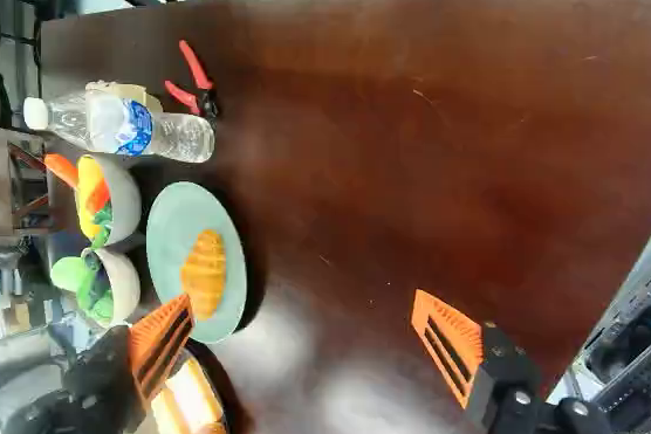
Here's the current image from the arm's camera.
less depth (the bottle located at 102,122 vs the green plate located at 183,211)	the bottle
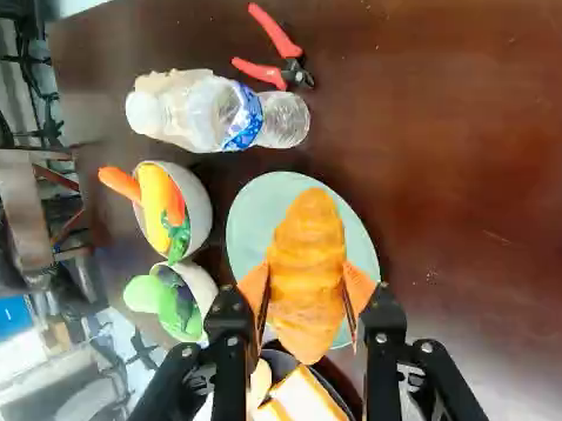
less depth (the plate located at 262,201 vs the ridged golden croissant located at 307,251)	the ridged golden croissant
